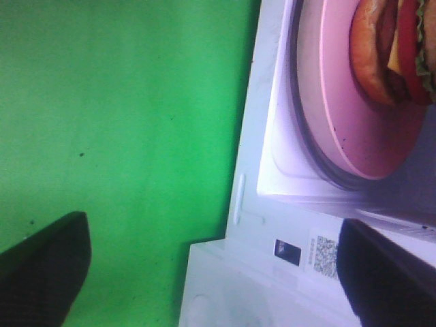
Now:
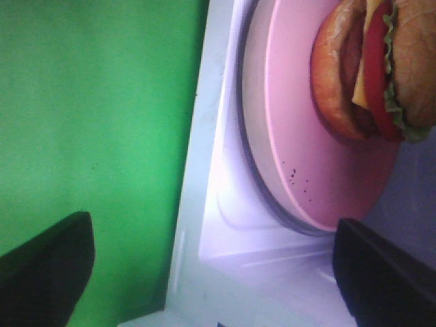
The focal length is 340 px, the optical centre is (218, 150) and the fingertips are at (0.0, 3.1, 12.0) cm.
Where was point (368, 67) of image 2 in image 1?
[402, 36]
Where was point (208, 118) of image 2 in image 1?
[264, 80]
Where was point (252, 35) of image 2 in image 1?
[307, 4]
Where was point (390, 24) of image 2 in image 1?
[421, 0]
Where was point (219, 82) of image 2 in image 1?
[274, 49]
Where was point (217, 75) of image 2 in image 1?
[273, 43]
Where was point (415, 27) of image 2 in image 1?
out of view
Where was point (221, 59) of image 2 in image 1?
[277, 30]
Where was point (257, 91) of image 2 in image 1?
[313, 52]
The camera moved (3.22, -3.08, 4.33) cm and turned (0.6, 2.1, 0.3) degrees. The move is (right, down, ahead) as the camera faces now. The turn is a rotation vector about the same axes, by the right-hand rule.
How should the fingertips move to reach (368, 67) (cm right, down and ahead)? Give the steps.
Match in image 1: (402, 36)
Lens distortion: small
Corrected for the turn = (402, 36) rotated by (-0.6, -2.1, -0.3) degrees = (385, 41)
Parallax in y = 41 - 67 = -26 px
Pixels from centre = 41 - 150 = -109 px
Depth = (focal length × move down - pixels from centre × move ahead) / parallax = (340 × (-3.08) - (-109) × 4.33) / (-26) = (-1047.2 - (-471.97)) / (-26) = -575.23 / (-26) = 22.1 cm
Right of the camera = (x - centre x) × depth / focal length = (368 - 218) × 22.1 / 340 = 9.8 cm
Down from the camera = (y - centre y) × depth / focal length = (67 - 150) × 22.1 / 340 = -5.4 cm
Offset = (right, down, depth) - fingertips = (9.8, -5.4, 22.1) - (0.0, 3.1, 12.0) = (9.8, -8.5, 10.1) cm
Would the fingertips close on that exact spot? no
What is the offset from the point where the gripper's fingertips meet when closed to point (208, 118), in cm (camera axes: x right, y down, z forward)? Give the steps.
Match in image 1: (264, 80)
Lens distortion: small
Corrected for the turn = (264, 80) rotated by (-0.6, -2.1, -0.3) degrees = (251, 84)
Parallax in x = 251 - 208 = 43 px
Pixels from centre = 251 - 218 = 33 px
Depth = (focal length × move right - pixels from centre × move ahead) / parallax = (340 × 3.22 - 33 × 4.33) / 43 = (1094.8 - 142.89) / 43 = 951.91 / 43 = 22.1 cm
Right of the camera = (x - centre x) × depth / focal length = (208 - 218) × 22.1 / 340 = -0.7 cm
Down from the camera = (y - centre y) × depth / focal length = (118 - 150) × 22.1 / 340 = -2.1 cm
Offset = (right, down, depth) - fingertips = (-0.7, -2.1, 22.1) - (0.0, 3.1, 12.0) = (-0.7, -5.2, 10.1) cm
Would the fingertips close on that exact spot? no
